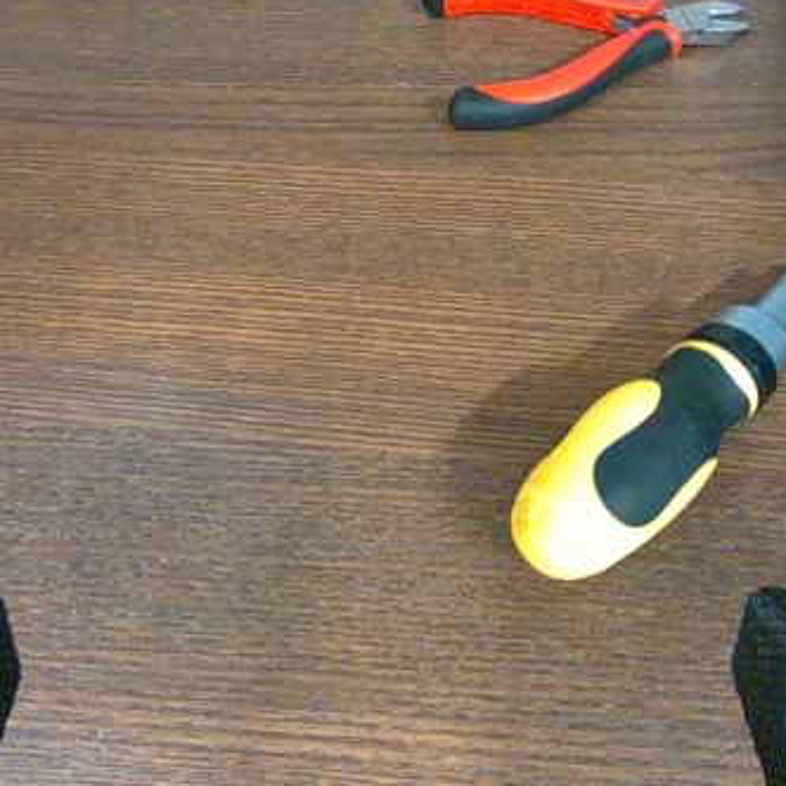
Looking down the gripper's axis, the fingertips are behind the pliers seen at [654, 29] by 20.5 centimeters.
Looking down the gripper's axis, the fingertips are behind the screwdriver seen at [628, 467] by 6.6 centimeters.
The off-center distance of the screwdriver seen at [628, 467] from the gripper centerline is 5.3 centimeters to the right.
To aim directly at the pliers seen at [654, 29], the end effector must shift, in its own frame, up.
